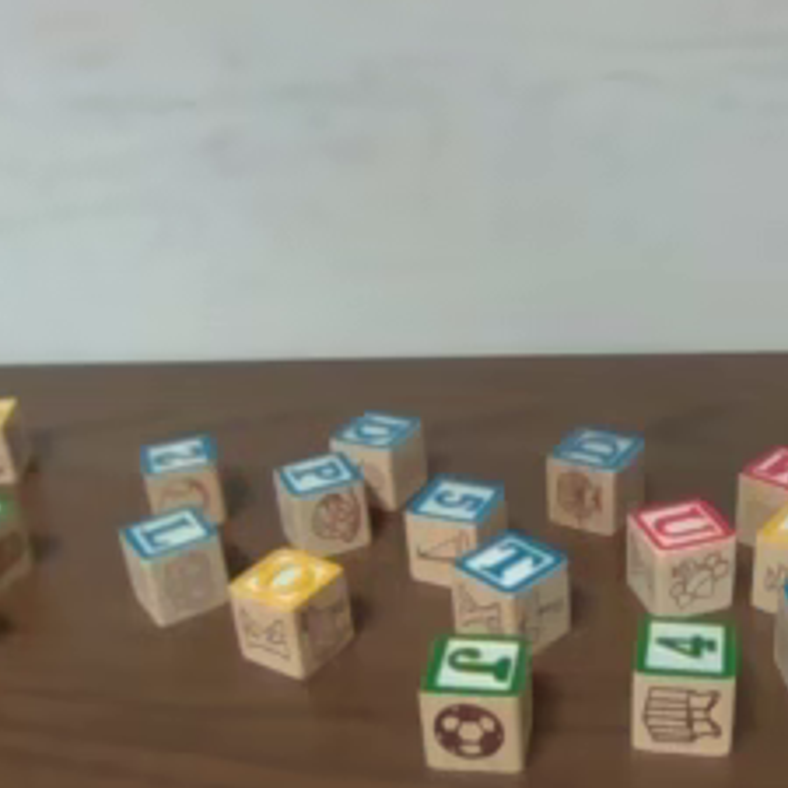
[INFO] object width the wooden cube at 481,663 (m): 0.032
